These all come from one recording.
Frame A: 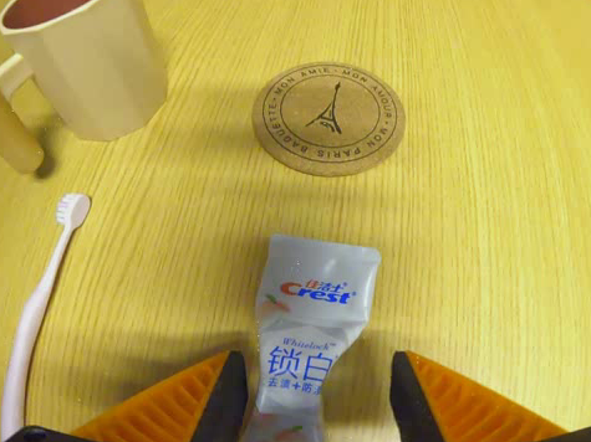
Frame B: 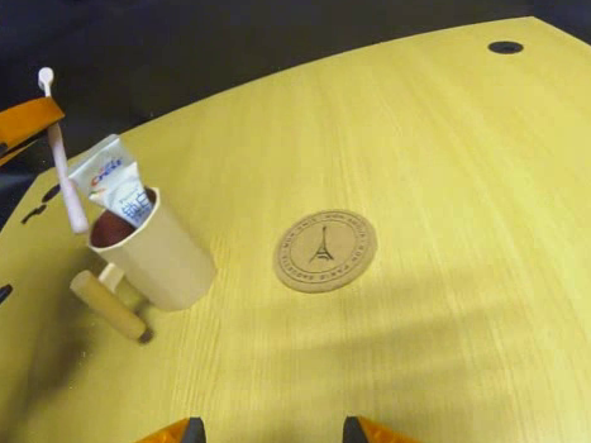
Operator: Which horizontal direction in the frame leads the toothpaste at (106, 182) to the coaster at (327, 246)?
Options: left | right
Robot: right
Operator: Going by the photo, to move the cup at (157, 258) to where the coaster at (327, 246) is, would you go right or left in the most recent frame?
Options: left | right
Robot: right
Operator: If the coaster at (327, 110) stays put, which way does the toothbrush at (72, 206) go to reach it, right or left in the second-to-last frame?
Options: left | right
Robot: right
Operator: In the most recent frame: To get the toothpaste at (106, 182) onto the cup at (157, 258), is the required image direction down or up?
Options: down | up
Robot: down
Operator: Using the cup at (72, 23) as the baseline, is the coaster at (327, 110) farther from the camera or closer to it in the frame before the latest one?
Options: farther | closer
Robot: farther
